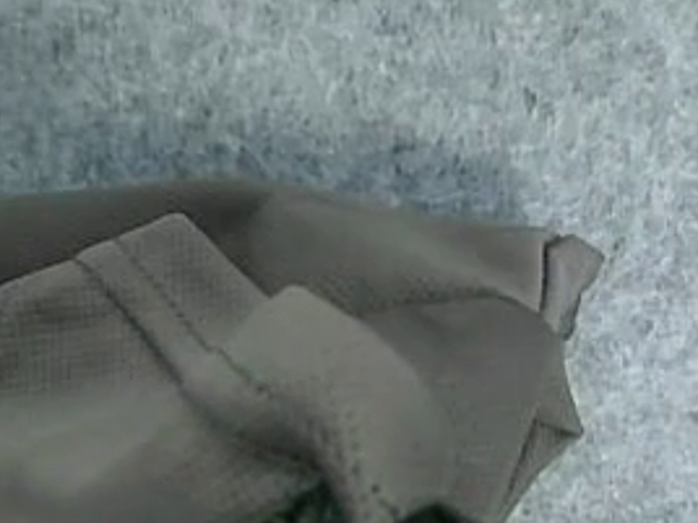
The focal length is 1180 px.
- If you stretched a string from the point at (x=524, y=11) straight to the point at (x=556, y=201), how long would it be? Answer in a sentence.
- The point at (x=556, y=201) lies at a distance from the point at (x=524, y=11) of about 1.5 inches.
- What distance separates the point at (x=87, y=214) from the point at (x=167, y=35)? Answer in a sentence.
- The distance from the point at (x=87, y=214) to the point at (x=167, y=35) is 1.9 inches.
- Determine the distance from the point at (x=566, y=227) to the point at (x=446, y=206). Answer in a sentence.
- Measured point to point, the point at (x=566, y=227) and the point at (x=446, y=206) are 1.0 inches apart.
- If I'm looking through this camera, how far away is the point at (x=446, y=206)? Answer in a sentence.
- The point at (x=446, y=206) sits 9.3 inches from the camera.
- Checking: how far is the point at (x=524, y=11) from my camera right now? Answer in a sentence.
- From where the picture was taken, the point at (x=524, y=11) is about 9.2 inches away.
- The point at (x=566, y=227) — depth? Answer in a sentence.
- The point at (x=566, y=227) is at a depth of 9.3 inches.
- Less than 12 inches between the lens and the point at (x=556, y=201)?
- Yes
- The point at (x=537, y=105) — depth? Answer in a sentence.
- The scene depth at the point at (x=537, y=105) is 9.2 inches.
